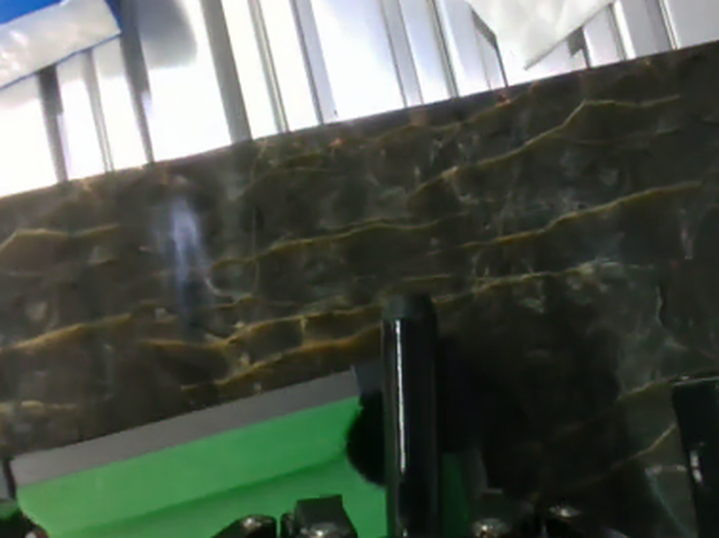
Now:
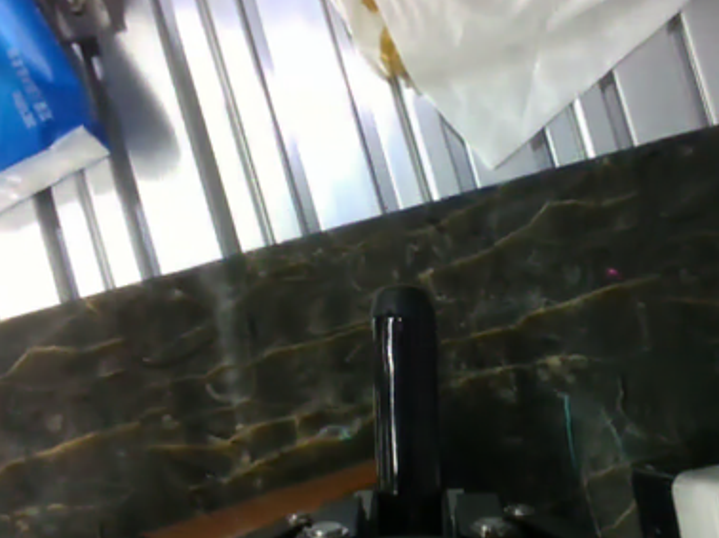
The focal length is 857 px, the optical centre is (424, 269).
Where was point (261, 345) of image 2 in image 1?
[268, 238]
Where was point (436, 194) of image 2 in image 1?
[463, 89]
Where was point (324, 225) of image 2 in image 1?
[342, 114]
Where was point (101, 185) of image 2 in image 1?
[109, 67]
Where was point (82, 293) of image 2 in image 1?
[79, 175]
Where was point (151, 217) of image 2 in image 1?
[156, 101]
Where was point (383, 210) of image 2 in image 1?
[405, 102]
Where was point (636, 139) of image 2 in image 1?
[678, 42]
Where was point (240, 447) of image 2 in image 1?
[239, 347]
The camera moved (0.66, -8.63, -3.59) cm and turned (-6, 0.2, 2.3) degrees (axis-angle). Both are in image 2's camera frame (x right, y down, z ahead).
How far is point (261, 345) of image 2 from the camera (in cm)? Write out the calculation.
Same point in image 1: (268, 238)
Lens distortion: small
Without the rotation = (268, 238) rotated by (6, -0.2, -2.3) degrees = (261, 154)
Shift in y = 154 - 345 = -191 px
Pixels from centre = 154 - 269 = -115 px
Depth = (focal length * move down - pixels from centre * move ahead) / shift = (857 * (-8.63) - (-115) * (-3.59)) / (-191) = (-7395.91 - 412.85) / (-191) = -7808.76 / (-191) = 40.9 cm
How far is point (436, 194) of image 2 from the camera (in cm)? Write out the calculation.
Same point in image 1: (463, 89)
Lens distortion: small
Without the rotation = (463, 89) rotated by (6, -0.2, -2.3) degrees = (452, -9)
Shift in y = -9 - 194 = -203 px
Pixels from centre = -9 - 269 = -278 px
Depth = (focal length * move down - pixels from centre * move ahead) / shift = (857 * (-8.63) - (-278) * (-3.59)) / (-203) = (-7395.91 - 998.02) / (-203) = -8393.93 / (-203) = 41.3 cm
